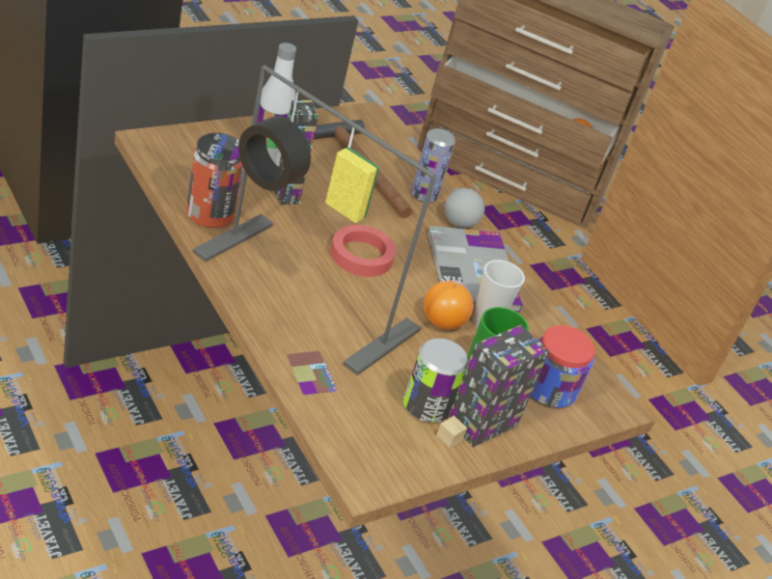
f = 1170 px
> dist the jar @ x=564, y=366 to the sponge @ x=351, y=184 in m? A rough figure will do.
about 0.4 metres
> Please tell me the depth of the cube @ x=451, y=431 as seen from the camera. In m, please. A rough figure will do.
about 1.7 metres
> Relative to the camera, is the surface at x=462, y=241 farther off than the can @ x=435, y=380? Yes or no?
yes
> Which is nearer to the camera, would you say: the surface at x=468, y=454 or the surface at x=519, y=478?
the surface at x=468, y=454
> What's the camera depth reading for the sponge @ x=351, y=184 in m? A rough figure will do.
about 1.7 metres
